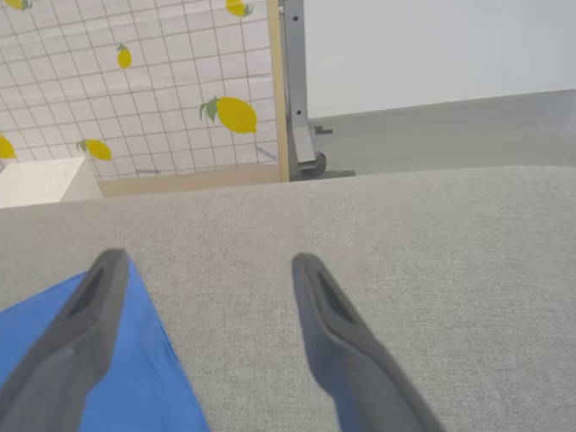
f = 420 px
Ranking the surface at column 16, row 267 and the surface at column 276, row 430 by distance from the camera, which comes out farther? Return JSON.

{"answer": "surface at column 16, row 267"}

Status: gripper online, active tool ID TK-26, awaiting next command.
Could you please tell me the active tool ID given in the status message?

The active tool ID is TK-26.

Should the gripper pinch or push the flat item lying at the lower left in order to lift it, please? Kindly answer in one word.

Pinch

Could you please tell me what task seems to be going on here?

Possibly picking up or folding a cloth

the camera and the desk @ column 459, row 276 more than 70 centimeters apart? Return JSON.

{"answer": false}

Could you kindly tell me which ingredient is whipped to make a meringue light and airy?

Egg whites

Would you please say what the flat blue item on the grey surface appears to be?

A piece of blue cloth

